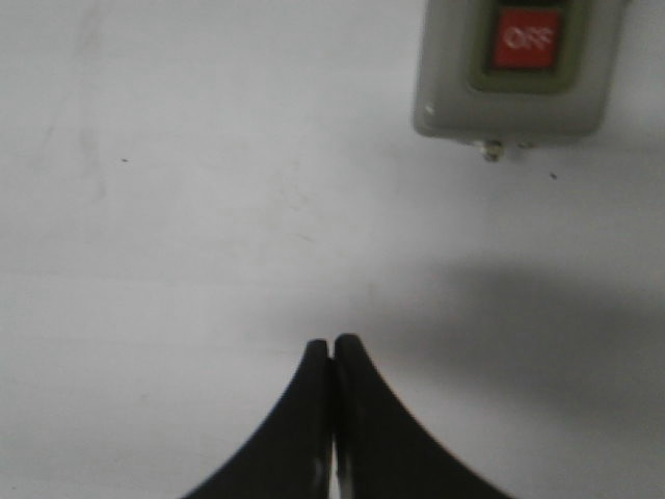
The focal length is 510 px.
1. Please report the distance between the lens and the spot at pixel (534, 28). [cm] Answer in JSON.
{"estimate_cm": 16.0}
2. Identify whichever of the spot at pixel (253, 451) and the spot at pixel (622, 386) lies farther from the camera. Answer in JSON.
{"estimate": "spot at pixel (622, 386)"}
3. please estimate depth for the spot at pixel (523, 417)
[cm] Answer in JSON.
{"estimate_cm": 23.1}
4. Guess how far the spot at pixel (572, 290) is from the lens. [cm] Answer in JSON.
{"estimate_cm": 22.2}
5. Where along the depth axis is the spot at pixel (155, 219), counting from the camera in cm? Answer in JSON.
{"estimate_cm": 23.1}
6. Could you estimate how far the spot at pixel (387, 379) is from the camera in cm? Answer in JSON.
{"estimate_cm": 23.4}
